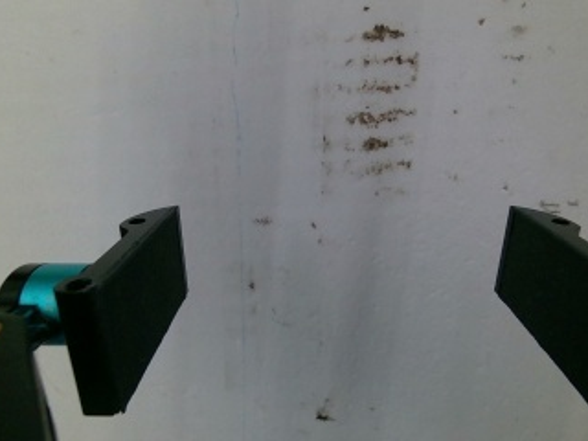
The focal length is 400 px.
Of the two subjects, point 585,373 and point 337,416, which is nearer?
point 585,373

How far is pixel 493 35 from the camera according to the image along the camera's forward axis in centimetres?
15.9

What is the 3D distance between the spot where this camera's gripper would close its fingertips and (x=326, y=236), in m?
0.070

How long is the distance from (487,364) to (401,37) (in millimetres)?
153

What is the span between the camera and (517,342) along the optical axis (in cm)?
18.2

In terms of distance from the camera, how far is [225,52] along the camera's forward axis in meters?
0.174

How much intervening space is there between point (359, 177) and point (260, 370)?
108 mm

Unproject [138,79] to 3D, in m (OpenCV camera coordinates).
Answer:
(-0.070, -0.063, 0.181)

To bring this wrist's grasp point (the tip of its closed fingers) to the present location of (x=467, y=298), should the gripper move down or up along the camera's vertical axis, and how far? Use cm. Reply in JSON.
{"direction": "down", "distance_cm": 2.8}

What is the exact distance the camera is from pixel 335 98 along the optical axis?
171 millimetres

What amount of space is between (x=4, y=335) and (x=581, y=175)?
0.654 feet

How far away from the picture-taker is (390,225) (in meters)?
0.179

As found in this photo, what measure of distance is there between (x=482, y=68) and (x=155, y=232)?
14.5cm

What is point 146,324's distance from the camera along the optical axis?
0.085m

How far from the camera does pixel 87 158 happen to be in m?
0.191

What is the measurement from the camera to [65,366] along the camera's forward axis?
21.5cm

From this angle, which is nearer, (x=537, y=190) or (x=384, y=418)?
(x=537, y=190)

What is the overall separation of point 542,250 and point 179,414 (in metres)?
0.195

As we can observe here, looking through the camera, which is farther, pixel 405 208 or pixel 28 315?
pixel 405 208

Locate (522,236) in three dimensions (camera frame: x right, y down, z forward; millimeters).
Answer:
(56, 4, 95)

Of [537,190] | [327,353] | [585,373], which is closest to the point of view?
[585,373]

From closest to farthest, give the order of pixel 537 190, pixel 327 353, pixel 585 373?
1. pixel 585 373
2. pixel 537 190
3. pixel 327 353

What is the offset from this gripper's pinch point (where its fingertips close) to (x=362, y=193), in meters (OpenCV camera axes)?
(0.017, -0.019, 0.064)

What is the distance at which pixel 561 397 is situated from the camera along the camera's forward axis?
0.184 m

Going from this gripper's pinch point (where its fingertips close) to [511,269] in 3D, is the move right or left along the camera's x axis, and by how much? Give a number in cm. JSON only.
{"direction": "right", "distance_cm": 4.3}

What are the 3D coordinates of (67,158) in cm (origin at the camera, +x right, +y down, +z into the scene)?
(-10.8, -2.9, 19.2)
